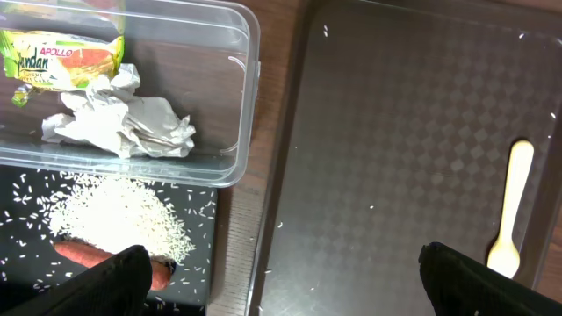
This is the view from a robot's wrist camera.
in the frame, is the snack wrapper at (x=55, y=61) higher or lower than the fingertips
Higher.

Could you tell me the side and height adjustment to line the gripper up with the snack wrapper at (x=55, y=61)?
0.223 m left and 0.036 m up.

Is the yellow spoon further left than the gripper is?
No.

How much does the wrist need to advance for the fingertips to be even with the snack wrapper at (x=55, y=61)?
0.219 m.

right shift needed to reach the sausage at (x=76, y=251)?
No.

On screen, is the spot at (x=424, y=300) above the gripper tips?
No.

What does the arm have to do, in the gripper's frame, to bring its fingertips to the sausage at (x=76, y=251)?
0.226 m left, 0.156 m down and 0.162 m forward.

